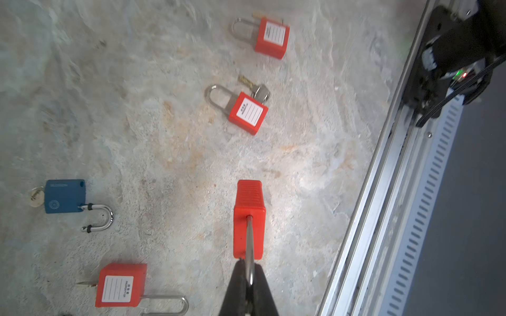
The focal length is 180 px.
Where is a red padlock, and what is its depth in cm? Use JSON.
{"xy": [246, 114], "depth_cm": 24.7}
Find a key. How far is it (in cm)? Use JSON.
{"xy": [261, 93], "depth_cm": 27.0}
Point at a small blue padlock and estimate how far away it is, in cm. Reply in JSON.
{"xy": [64, 192], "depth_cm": 21.2}
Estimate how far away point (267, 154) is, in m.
0.268
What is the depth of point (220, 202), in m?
0.252
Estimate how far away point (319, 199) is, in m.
0.277
